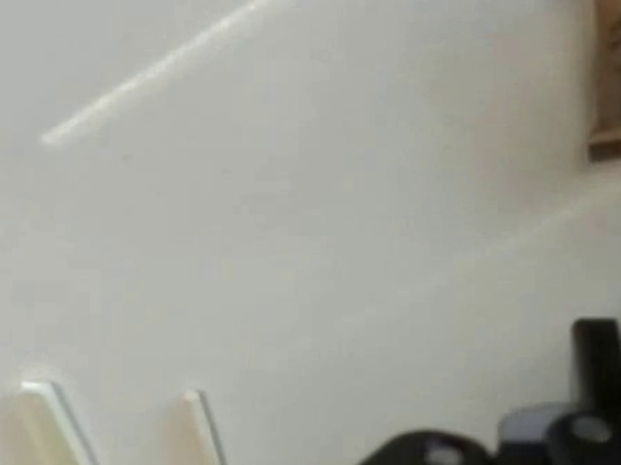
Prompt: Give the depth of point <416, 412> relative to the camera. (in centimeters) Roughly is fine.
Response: Approximately 23 centimeters.

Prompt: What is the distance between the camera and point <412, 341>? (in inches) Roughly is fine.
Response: Approximately 9 inches.

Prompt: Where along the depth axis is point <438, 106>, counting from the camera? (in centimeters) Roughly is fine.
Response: Approximately 19 centimeters.

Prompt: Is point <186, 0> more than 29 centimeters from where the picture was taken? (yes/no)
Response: No.

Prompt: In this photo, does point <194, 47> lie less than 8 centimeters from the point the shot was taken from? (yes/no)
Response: No.

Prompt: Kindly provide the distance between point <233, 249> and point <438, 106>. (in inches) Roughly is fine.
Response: Approximately 2 inches.

